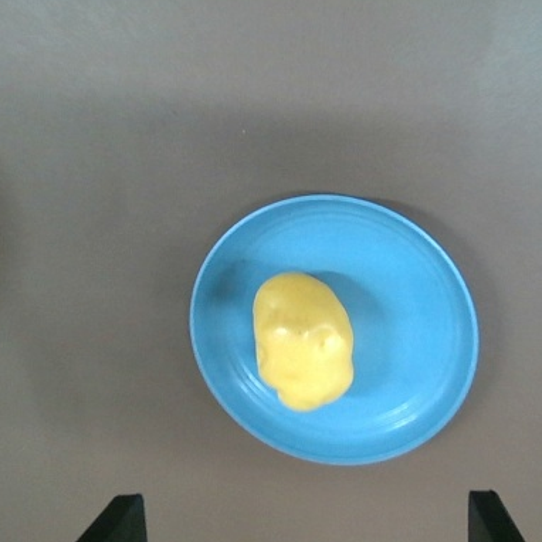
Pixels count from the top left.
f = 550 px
**Locate the blue plate with one point.**
(440,373)

**Where in the image do you see the yellow potato, and how far from the camera (in millimeters)?**
(302,341), 338 mm

